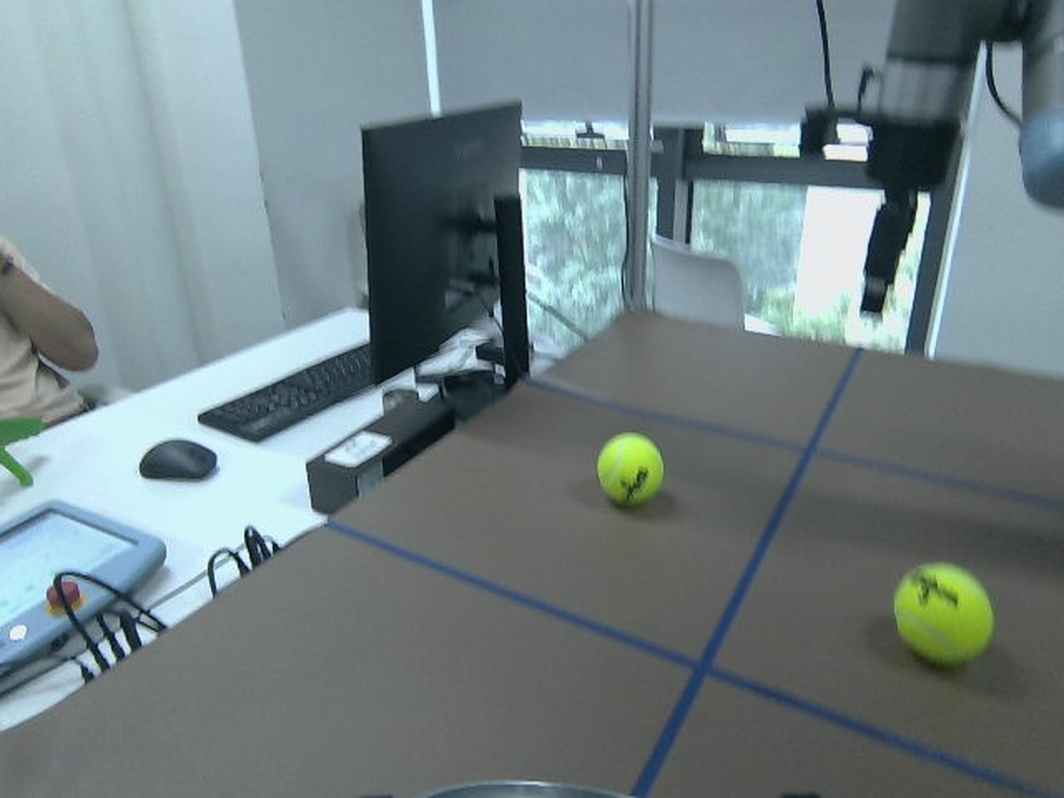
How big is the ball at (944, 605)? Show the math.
Actual size ≈ 7.6 cm
Endpoints: (944, 564), (944, 665)
Apparent size = 665 − 564 = 101 px
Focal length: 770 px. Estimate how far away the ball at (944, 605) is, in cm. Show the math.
Distance = focal length × actual size ÷ apparent size = 770 × 7.6 ÷ 101 = 57.9 cm
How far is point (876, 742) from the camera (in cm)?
52.7
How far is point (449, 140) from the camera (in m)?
1.054
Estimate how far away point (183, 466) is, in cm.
103.8
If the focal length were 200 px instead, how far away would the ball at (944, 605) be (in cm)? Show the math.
Distance = focal length × actual size ÷ apparent size = 200 × 7.6 ÷ 101 = 15.0 cm
